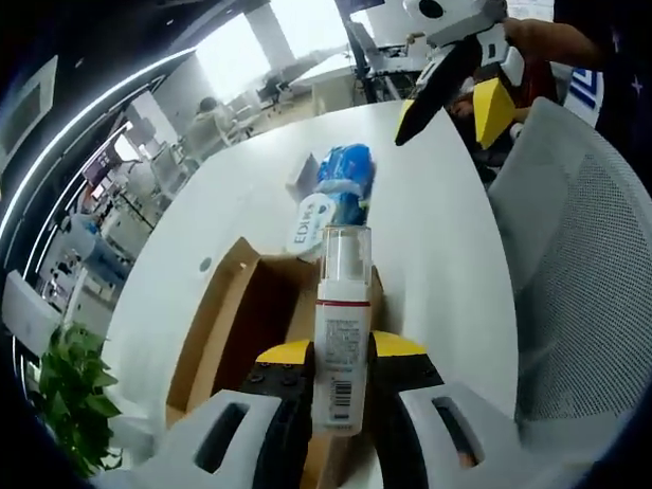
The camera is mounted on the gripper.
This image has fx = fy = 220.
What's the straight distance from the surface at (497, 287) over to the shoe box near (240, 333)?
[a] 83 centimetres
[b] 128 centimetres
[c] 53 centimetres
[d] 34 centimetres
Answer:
[d]
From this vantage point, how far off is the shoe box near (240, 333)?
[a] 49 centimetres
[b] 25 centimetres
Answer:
[b]
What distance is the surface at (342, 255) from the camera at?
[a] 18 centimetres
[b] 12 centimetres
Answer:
[b]
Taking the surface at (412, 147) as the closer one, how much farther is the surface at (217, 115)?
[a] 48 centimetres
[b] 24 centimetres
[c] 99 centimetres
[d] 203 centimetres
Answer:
[d]
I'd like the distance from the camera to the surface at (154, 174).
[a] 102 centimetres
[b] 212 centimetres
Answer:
[b]
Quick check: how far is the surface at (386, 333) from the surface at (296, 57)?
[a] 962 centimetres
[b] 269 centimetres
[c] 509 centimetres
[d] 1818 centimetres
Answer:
[c]
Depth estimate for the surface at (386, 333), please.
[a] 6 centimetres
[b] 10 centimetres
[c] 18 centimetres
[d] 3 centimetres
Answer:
[b]
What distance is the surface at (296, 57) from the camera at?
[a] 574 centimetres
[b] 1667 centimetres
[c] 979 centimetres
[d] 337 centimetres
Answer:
[d]
